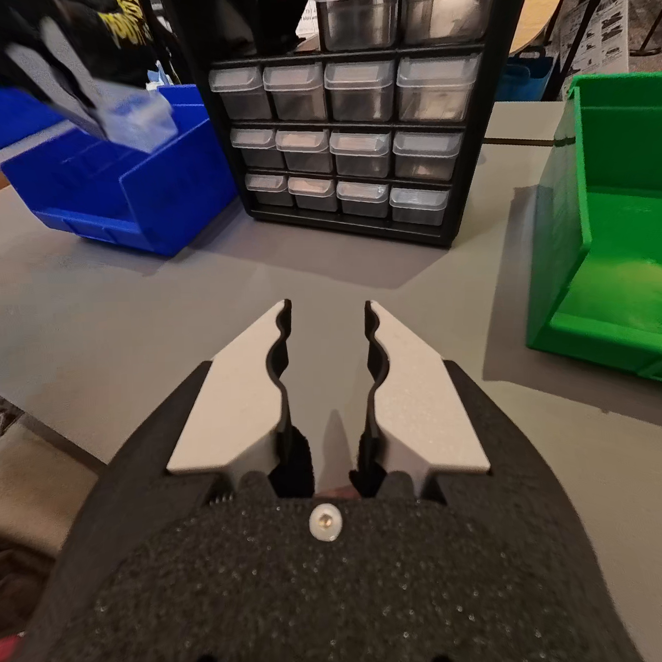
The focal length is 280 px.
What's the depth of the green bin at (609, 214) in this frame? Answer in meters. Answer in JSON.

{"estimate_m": 0.303}

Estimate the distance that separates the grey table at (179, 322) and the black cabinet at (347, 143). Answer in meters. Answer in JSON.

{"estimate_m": 0.241}

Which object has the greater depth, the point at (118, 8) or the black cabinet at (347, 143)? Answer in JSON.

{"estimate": "point at (118, 8)"}

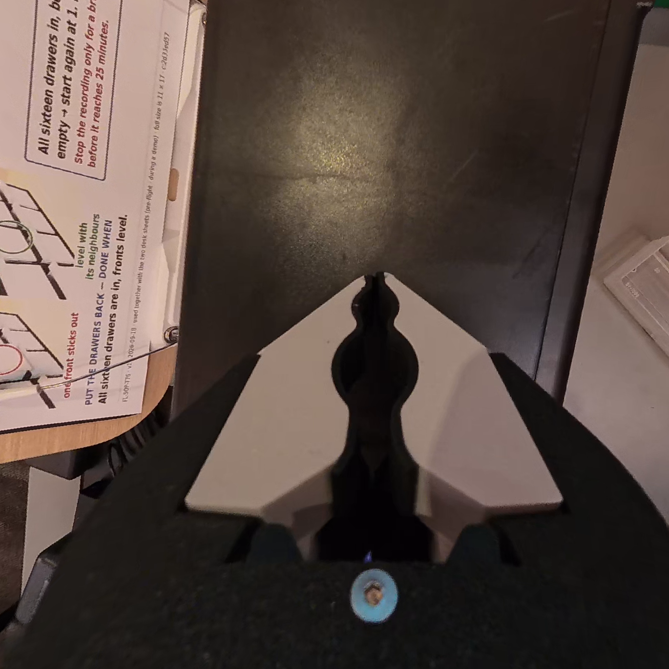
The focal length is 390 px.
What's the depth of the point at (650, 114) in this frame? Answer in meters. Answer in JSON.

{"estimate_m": 0.291}

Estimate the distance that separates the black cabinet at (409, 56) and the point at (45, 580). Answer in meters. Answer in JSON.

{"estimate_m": 0.481}

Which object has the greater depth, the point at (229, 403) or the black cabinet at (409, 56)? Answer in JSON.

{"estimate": "black cabinet at (409, 56)"}

